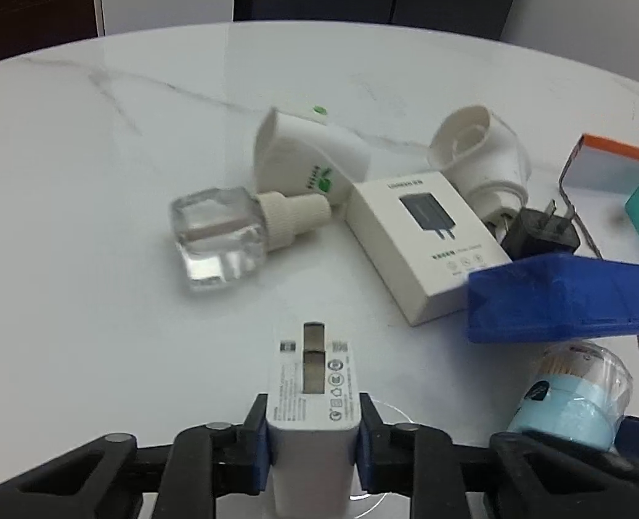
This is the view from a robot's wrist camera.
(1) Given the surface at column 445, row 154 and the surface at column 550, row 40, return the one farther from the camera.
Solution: the surface at column 550, row 40
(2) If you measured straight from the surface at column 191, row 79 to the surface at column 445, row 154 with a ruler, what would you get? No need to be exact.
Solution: 210 mm
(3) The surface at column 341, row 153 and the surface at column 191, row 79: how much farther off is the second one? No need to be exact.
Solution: 111 mm
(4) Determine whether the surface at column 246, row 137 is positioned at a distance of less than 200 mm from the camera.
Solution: no
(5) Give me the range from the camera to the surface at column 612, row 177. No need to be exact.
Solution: 314 mm
